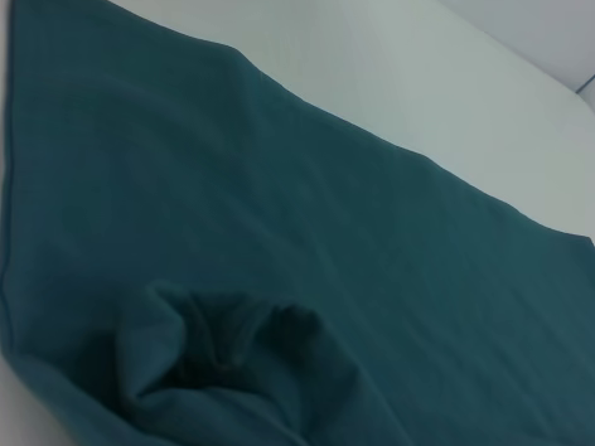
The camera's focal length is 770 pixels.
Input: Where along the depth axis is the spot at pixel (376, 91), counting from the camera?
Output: 62.9cm
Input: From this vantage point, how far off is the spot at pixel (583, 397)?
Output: 49.6cm
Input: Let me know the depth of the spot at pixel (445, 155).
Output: 63.0cm
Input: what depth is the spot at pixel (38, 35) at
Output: 37.6cm
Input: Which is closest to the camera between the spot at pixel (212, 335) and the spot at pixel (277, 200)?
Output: the spot at pixel (212, 335)
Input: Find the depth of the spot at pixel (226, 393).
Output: 29.2cm
